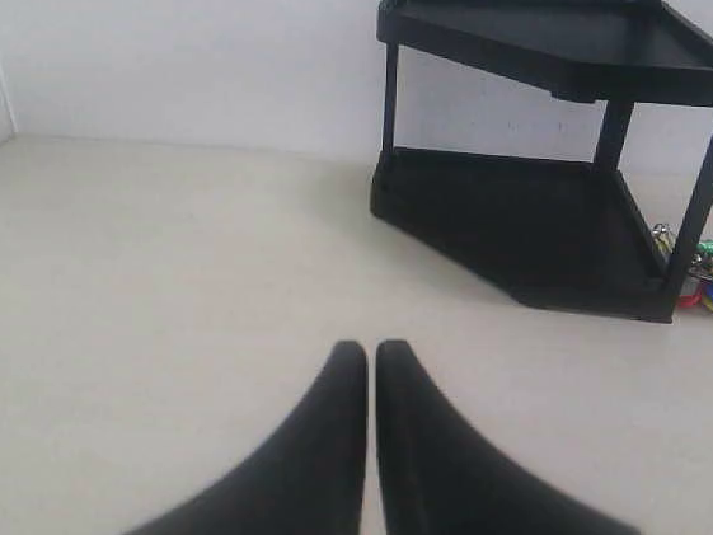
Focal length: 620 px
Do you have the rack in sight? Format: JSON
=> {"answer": true}
